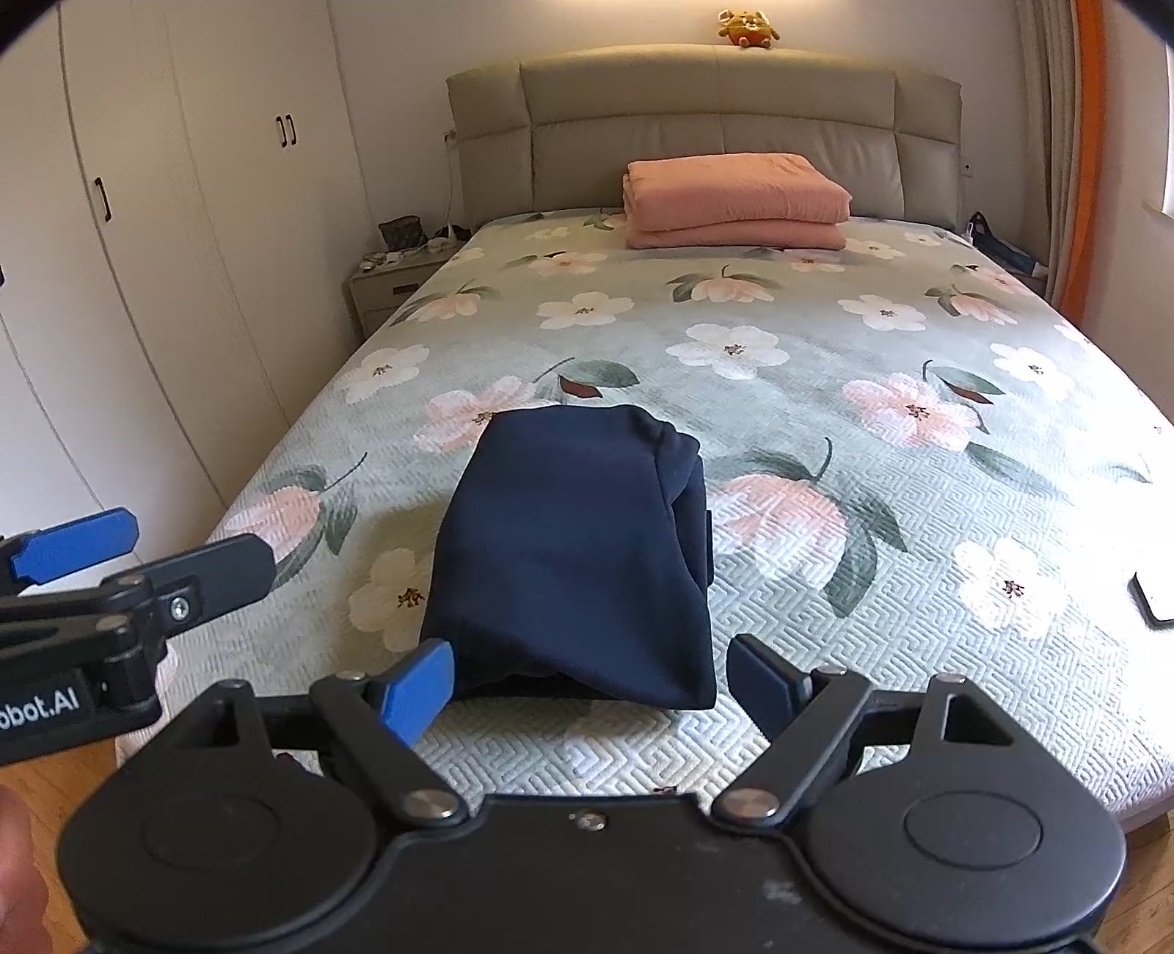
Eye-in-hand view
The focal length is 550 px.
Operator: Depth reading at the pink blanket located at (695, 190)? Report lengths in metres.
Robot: About 1.26 m.
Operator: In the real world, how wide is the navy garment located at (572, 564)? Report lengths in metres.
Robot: About 0.25 m.
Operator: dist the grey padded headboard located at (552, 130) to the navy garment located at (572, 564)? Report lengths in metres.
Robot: About 1.86 m.
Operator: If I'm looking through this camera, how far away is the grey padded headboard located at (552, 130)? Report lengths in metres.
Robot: About 1.62 m.
